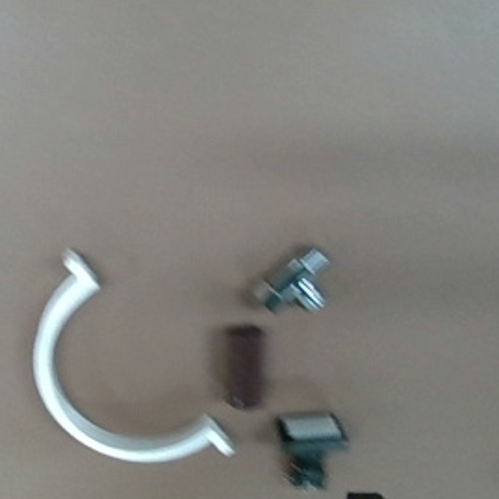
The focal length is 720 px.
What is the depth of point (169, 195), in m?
0.537
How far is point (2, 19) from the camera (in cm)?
49.6
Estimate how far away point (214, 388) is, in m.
0.579
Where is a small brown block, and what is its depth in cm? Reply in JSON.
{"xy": [242, 358], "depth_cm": 55.3}
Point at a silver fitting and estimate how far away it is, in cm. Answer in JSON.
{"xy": [294, 282], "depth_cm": 54.4}
